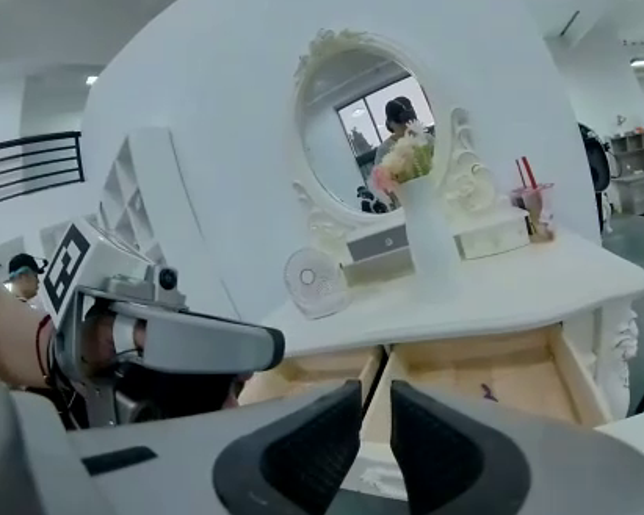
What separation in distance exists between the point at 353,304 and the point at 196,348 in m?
0.525

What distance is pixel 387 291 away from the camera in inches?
23.26

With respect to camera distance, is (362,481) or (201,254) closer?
(362,481)

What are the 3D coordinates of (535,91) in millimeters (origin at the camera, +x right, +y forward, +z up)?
(577, 423, 494)

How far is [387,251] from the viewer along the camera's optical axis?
2.018 feet

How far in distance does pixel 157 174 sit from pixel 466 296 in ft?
4.940

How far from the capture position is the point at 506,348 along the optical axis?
0.352m

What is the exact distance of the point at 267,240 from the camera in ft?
3.454

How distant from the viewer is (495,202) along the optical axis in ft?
1.842

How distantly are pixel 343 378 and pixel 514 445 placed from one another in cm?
55.9

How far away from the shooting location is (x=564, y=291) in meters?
0.246

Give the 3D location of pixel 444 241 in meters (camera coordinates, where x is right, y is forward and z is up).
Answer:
(0.218, 0.387, 0.030)

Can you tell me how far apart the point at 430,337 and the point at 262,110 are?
1.001 meters

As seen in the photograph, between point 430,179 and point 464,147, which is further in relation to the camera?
point 464,147

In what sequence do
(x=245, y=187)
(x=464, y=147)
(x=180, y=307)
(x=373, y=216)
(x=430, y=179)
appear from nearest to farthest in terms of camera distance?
1. (x=180, y=307)
2. (x=430, y=179)
3. (x=464, y=147)
4. (x=373, y=216)
5. (x=245, y=187)

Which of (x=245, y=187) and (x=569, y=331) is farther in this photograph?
(x=245, y=187)

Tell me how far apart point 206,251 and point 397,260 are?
43.18 inches

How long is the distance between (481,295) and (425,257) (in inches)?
5.09

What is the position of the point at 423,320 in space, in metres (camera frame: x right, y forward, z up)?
(0.177, 0.382, -0.112)

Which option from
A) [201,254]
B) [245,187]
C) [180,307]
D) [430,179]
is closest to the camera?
[180,307]

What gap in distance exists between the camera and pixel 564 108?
390 mm

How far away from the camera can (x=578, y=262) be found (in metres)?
0.285

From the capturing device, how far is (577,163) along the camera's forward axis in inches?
16.21
